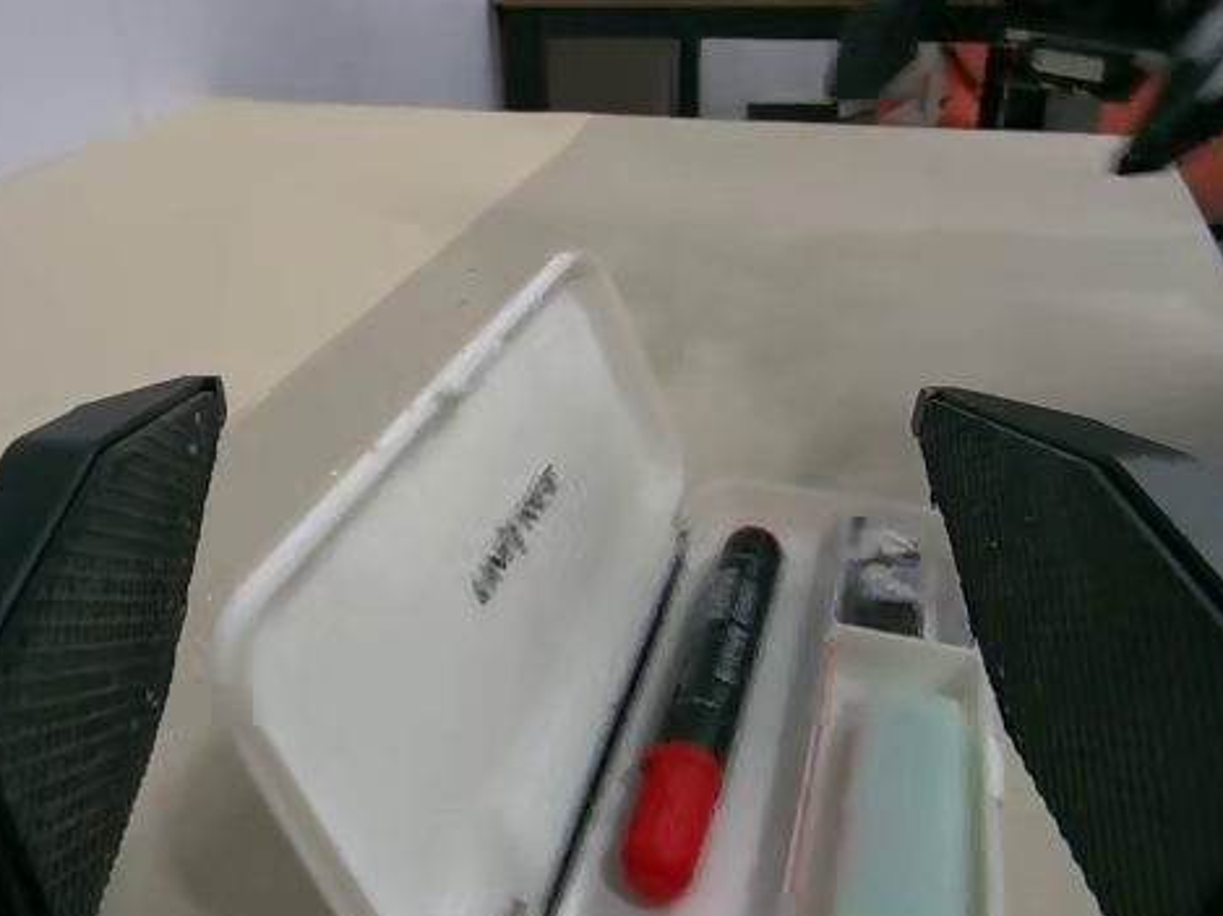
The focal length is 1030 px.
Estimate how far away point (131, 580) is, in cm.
7.9
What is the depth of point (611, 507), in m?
0.293
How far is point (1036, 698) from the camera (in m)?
0.081
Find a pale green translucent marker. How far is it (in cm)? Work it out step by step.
Location: (906, 865)
Edge pixels: (846, 831), (968, 836)
Apparent size = √((968 − 846)² + (836 − 831)²) = 122 px
Real size ≈ 2.6 cm
Distance from the camera = focal length × real size / apparent size = 1030 × 2.6 / 122 = 22.0 cm
